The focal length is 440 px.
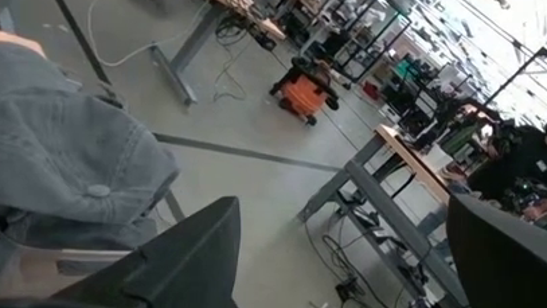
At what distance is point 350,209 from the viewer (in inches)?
112.58

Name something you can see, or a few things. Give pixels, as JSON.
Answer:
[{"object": "person", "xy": [539, 156]}, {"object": "grey hat", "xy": [36, 156]}]

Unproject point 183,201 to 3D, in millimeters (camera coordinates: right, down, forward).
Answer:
(-452, 236, 2209)

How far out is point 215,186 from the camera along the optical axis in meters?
2.52

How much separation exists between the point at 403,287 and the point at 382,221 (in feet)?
1.50

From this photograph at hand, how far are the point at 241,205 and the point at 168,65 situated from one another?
123.6cm

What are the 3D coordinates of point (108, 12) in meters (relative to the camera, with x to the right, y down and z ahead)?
(-1.234, -1.059, 3.228)

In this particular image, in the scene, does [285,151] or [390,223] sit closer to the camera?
[390,223]

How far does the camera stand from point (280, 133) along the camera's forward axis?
381.1 cm

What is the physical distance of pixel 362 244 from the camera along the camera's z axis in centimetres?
309.7

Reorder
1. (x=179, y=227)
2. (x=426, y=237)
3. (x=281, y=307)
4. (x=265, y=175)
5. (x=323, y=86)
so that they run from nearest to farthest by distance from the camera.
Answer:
(x=179, y=227)
(x=281, y=307)
(x=426, y=237)
(x=265, y=175)
(x=323, y=86)

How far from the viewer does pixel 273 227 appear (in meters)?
2.61

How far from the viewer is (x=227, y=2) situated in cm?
263.0

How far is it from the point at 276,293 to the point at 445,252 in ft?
3.60

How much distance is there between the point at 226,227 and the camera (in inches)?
3.58

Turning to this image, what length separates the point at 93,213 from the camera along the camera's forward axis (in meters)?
0.31

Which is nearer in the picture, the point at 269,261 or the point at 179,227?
the point at 179,227

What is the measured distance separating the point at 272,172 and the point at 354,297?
1038mm
